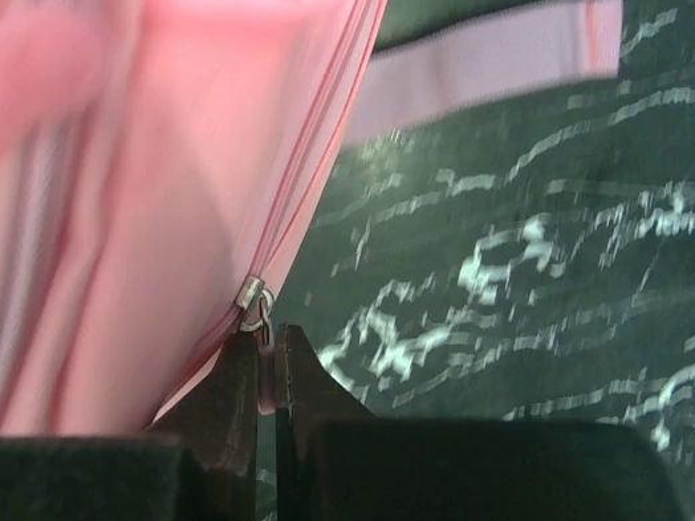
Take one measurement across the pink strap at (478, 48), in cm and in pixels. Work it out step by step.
Real size: about 3.0 cm
Edges: (471, 19), (492, 100)
Apparent size = sqrt((492 - 471)^2 + (100 - 19)^2) = 84 px
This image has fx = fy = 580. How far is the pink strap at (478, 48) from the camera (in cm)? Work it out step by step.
Depth = focal length * real size / apparent size = 580 * 3.0 / 84 = 20.7 cm
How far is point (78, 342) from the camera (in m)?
0.172
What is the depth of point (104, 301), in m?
0.168
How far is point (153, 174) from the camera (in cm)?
16.7
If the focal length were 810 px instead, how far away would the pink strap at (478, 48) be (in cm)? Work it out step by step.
Depth = focal length * real size / apparent size = 810 * 3.0 / 84 = 28.9 cm
